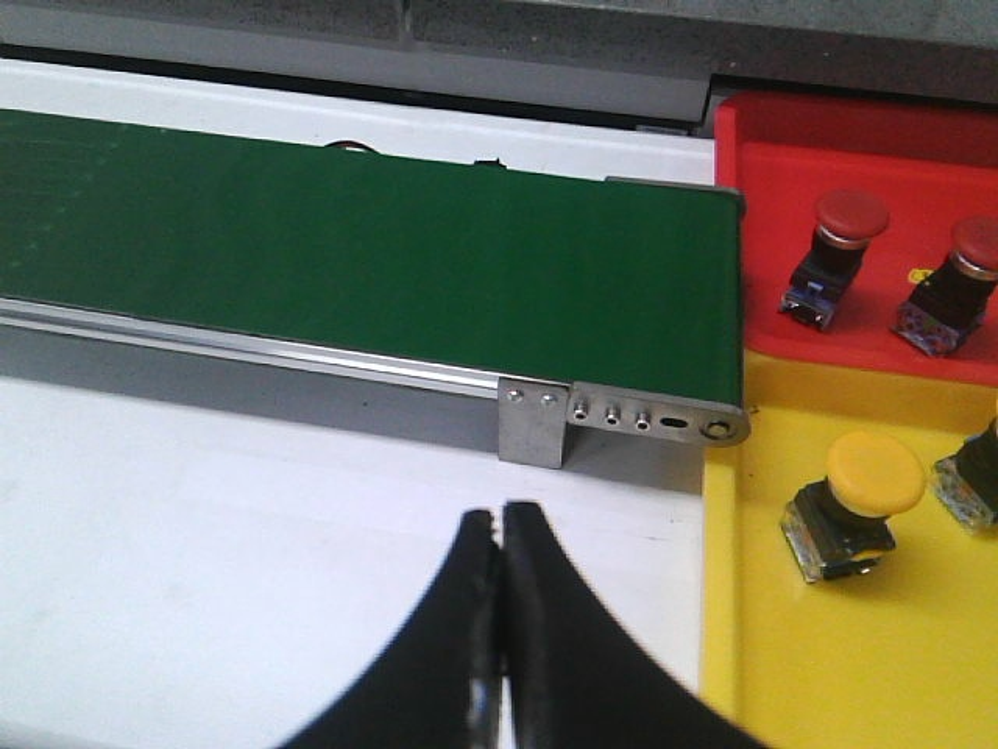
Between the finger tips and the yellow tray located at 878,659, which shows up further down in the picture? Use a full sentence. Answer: In the picture, the yellow tray located at 878,659 appears further down.
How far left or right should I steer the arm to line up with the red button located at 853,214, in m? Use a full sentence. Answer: Seen from the wrist camera, the red button located at 853,214 is offset from the fingertips by 0.185 m right.
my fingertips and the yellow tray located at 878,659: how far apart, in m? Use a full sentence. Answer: The yellow tray located at 878,659 lies roughly 0.292 m from the fingertips.
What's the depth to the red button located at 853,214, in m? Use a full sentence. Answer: The estimated depth of the red button located at 853,214 from the camera is 0.408 m.
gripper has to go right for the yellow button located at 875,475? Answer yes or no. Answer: Yes
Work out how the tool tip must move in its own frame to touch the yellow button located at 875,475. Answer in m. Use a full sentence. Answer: Move the gripper 0.148 m right, 0.082 m down and 0.176 m forward.
